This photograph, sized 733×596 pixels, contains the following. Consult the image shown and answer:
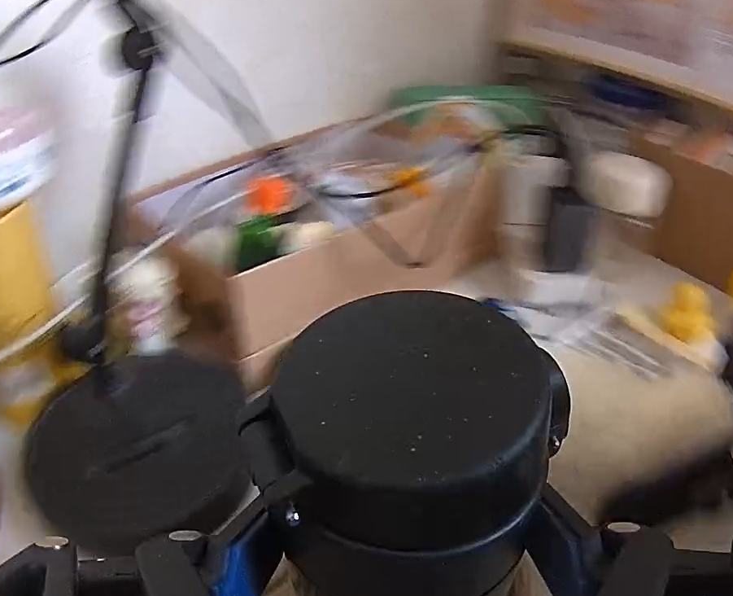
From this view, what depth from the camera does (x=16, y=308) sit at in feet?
1.160

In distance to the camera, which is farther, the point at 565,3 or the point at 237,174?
the point at 565,3

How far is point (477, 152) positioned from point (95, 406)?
364 millimetres

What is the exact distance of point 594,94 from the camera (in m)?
0.601

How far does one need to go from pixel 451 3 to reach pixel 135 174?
1.294 feet

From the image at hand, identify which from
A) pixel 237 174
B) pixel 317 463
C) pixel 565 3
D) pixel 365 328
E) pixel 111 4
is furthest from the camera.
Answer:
pixel 565 3

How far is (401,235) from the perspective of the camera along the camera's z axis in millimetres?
452

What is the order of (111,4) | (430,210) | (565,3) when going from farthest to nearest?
(565,3) → (430,210) → (111,4)

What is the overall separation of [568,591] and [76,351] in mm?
332

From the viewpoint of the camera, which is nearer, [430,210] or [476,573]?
[476,573]

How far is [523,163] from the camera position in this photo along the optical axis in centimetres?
52.8

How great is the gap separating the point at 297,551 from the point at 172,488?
23.5 centimetres

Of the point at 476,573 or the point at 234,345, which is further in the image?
the point at 234,345

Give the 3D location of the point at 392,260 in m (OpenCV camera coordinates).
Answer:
(0.019, -0.028, 0.461)

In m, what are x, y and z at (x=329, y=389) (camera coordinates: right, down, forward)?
(-0.007, 0.017, 0.115)

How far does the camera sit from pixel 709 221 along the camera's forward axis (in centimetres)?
50.0

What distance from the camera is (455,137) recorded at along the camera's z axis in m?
0.546

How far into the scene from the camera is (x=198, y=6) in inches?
17.92

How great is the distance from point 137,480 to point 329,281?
0.615 ft

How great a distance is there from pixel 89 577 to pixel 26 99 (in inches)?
16.50

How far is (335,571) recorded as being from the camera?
0.111 m

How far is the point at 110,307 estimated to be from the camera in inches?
14.59

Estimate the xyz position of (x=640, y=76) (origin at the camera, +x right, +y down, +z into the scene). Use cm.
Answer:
(28.3, -24.0, 56.8)
